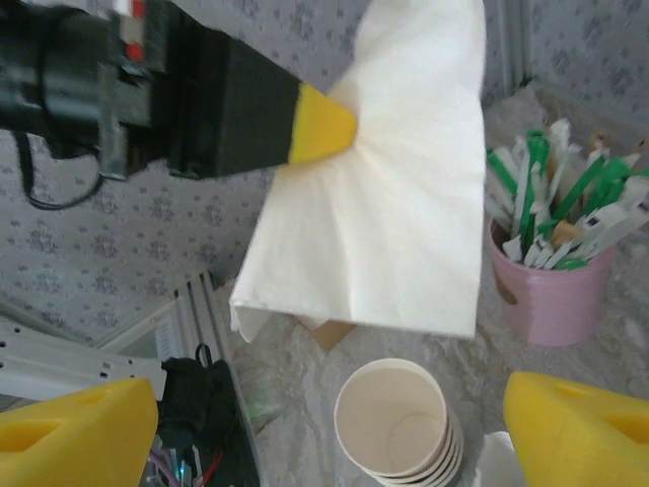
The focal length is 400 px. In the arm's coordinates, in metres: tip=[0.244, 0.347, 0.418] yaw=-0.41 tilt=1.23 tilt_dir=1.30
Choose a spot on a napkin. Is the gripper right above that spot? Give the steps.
Napkin: pixel (395, 194)
Where the gripper would land: below the image
Error right in the image ~ 0.021 m
Error up in the image ~ 0.099 m
Image right, in the arm's axes = (cos(yaw), sin(yaw)) = (cos(-0.41), sin(-0.41)) = (0.917, -0.399)
Image up, in the arm's axes = (-sin(yaw), cos(yaw)) = (0.399, 0.917)
Move = error right * image right + error up * image up = 0.021 * (0.917, -0.399) + 0.099 * (0.399, 0.917) = (0.059, 0.082) m
Goal = tip + move = (0.244, 0.347) + (0.059, 0.082) = (0.303, 0.429) m
Distance to move = sqrt(0.059**2 + 0.082**2) = 0.101 m
Lined up (within 0.02 m)? 0.101 >= 0.02, so no
